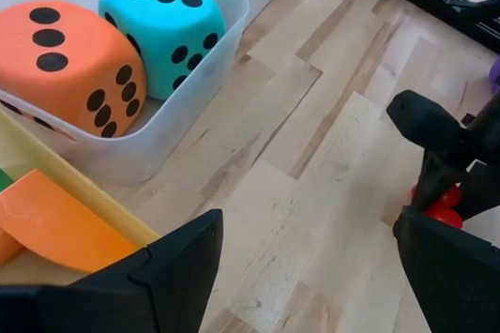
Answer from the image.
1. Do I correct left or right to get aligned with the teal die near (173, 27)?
left
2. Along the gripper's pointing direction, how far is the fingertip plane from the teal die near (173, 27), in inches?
6.2
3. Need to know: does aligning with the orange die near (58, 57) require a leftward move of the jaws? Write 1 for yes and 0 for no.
1
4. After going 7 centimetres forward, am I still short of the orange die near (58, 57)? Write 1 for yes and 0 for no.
1
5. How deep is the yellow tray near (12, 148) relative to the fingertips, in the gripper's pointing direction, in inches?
4.3
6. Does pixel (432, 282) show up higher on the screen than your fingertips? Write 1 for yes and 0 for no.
0
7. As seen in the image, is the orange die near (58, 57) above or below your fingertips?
above
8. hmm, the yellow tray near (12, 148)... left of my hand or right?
left
